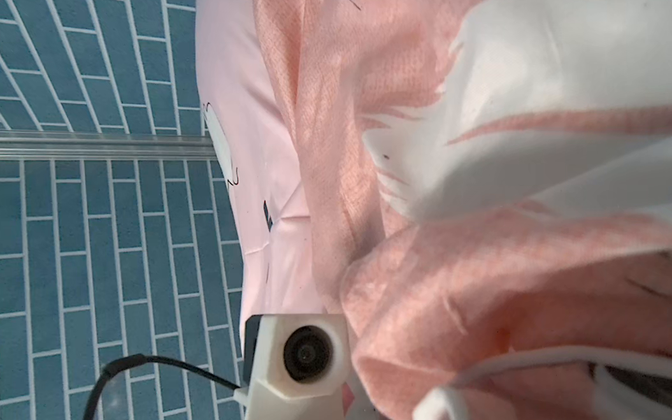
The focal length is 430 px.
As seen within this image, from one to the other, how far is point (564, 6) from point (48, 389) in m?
0.877

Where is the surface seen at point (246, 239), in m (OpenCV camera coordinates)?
(-0.099, 0.036, 0.542)

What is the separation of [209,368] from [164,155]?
39.5 centimetres

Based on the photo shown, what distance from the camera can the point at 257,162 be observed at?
1.497ft

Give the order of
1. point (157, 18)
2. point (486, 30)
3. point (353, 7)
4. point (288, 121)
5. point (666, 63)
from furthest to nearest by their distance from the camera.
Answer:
point (157, 18) > point (288, 121) > point (353, 7) > point (486, 30) > point (666, 63)

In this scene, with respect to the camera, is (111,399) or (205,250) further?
(205,250)

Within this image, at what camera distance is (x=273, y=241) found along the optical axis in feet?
1.334

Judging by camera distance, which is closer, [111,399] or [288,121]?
[288,121]

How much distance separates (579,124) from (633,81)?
1.2 cm

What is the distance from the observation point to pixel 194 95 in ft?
2.775

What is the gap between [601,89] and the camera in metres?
0.078

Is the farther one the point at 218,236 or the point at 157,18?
the point at 218,236

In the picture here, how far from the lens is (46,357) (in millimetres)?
765

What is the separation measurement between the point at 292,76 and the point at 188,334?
2.085 ft

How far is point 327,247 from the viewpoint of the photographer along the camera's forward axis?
0.263 metres

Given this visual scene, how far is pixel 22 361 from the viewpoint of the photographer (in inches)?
29.79

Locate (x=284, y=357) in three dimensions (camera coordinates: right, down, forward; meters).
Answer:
(-0.019, 0.054, 0.169)

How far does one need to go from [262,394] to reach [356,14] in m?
0.156

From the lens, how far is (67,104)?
830mm

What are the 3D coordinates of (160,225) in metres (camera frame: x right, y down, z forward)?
(-0.315, 0.036, 0.892)

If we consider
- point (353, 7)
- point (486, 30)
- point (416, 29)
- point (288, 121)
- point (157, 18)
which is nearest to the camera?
point (486, 30)

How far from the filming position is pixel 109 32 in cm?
70.5

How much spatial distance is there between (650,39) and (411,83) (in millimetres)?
83
